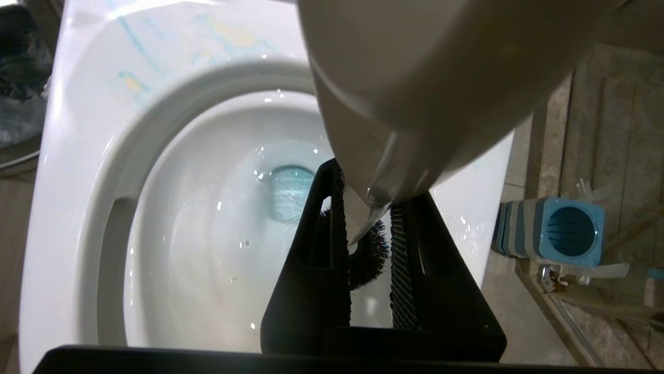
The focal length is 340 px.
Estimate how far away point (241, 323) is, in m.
0.40
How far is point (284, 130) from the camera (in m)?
0.39
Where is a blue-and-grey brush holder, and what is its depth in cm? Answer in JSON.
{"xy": [563, 231], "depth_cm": 54.7}
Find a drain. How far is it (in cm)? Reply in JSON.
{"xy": [290, 189], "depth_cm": 47.1}
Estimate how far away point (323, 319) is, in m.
0.07
